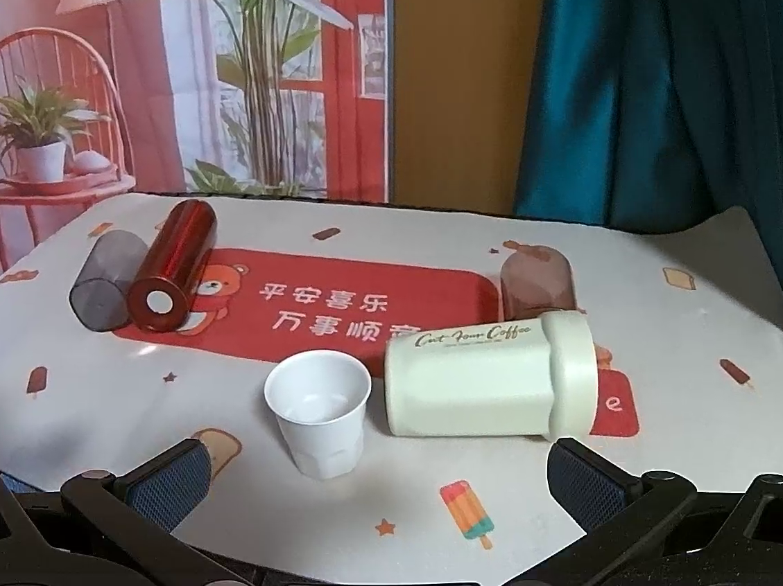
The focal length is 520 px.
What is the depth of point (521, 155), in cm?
62.7
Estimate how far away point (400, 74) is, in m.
0.759
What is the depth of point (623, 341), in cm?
44.3
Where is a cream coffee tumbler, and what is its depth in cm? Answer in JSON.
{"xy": [505, 379], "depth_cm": 31.3}
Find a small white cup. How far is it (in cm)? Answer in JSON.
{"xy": [317, 394], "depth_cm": 34.0}
